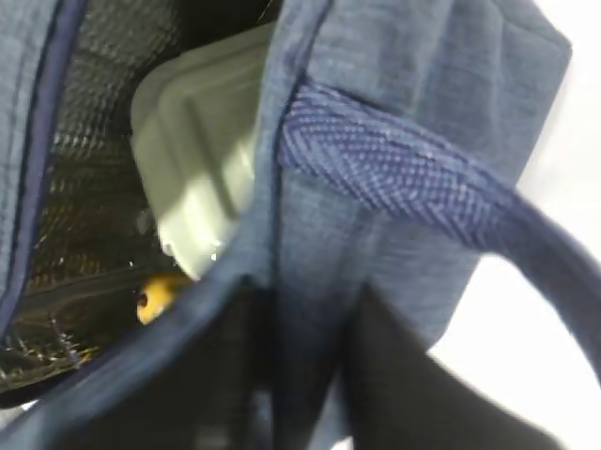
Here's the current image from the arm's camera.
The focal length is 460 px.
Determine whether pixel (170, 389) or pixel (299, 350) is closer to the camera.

Pixel (170, 389)

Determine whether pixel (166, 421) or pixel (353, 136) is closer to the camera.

Pixel (166, 421)

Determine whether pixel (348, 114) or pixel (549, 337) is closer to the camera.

Pixel (348, 114)

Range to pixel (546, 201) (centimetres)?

22.0 cm

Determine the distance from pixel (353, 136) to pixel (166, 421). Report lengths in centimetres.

7.2 cm

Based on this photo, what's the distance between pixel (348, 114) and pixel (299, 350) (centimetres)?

5.8 cm

